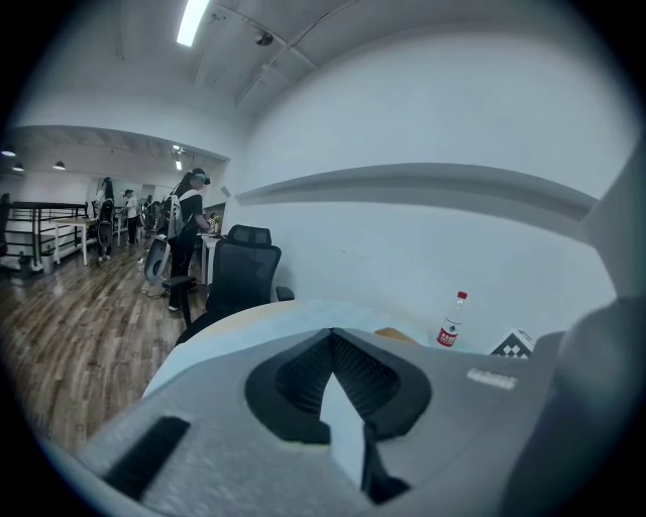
nearest to cam (the surface at (379, 144)|the surface at (234, 147)) = the surface at (379, 144)
measured depth of the black office chair at (242, 279) = 1070 millimetres
